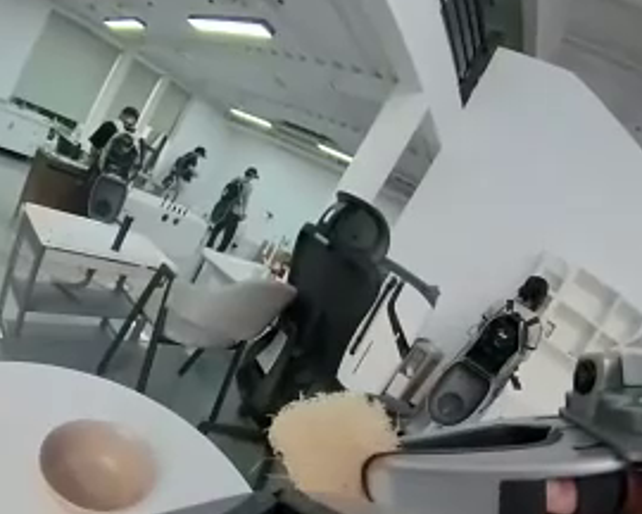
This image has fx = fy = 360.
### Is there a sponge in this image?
yes

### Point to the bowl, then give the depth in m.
[96, 462], 0.29 metres

